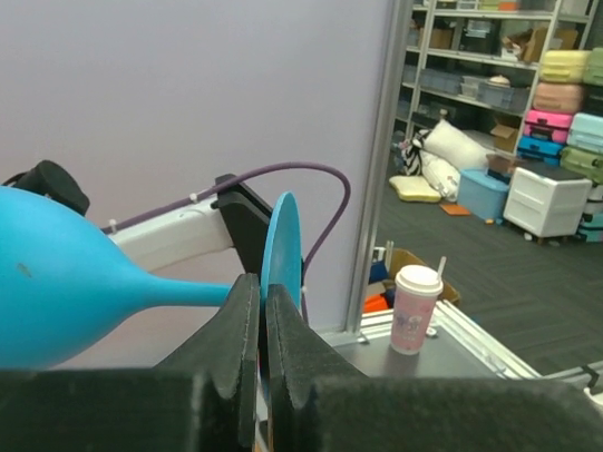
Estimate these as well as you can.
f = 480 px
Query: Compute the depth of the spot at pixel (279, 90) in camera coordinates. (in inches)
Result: around 31.5 inches
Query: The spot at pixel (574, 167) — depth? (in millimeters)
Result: around 3680 millimeters
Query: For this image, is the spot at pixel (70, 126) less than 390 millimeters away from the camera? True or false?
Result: false
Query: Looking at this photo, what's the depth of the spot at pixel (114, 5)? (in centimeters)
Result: around 64.4 centimeters
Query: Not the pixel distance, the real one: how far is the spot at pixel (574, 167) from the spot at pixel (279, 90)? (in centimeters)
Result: around 353.4 centimeters
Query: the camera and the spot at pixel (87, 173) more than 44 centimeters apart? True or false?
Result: true
